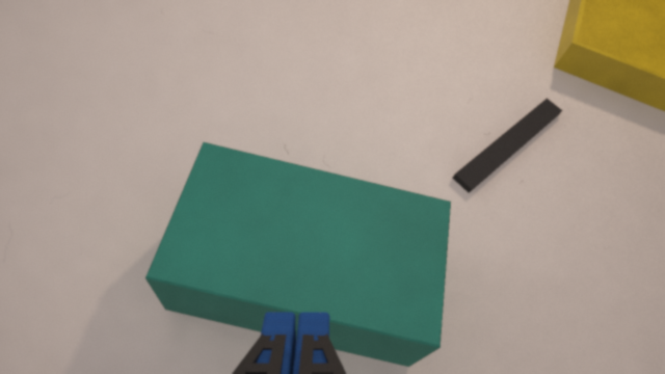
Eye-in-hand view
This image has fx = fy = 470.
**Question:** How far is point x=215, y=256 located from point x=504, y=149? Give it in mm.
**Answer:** 198

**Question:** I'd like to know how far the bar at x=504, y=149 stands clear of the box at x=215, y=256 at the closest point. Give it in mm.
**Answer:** 46

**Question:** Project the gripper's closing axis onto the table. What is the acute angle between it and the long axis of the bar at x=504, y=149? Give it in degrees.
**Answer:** 42

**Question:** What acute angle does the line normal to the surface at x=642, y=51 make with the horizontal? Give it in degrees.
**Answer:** 90

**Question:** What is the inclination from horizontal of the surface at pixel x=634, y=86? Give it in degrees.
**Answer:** 90

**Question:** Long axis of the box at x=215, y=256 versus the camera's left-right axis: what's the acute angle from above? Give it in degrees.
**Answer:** 11

